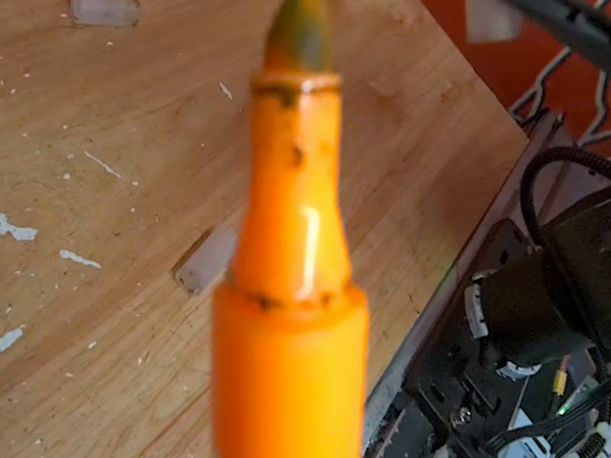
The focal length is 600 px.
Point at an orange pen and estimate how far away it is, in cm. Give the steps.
Position in the image: (288, 351)
Opposite edges: (212, 376), (366, 378)
Span in the image = √((366 - 212)² + (378 - 376)²) = 154 px
Real span ≈ 1.4 cm
Distance from the camera = focal length · real span / span in the image = 600 · 1.4 / 154 = 5.5 cm
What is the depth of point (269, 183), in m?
0.052
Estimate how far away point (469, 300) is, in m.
0.399
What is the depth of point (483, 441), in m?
0.360
